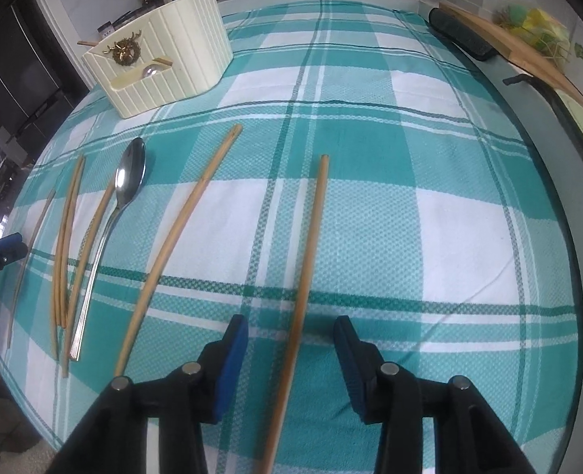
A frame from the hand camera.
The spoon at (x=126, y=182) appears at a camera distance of 18 centimetres.
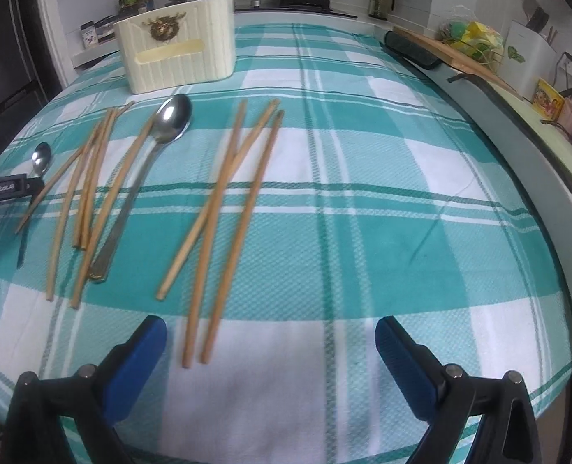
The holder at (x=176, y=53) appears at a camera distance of 25 centimetres.
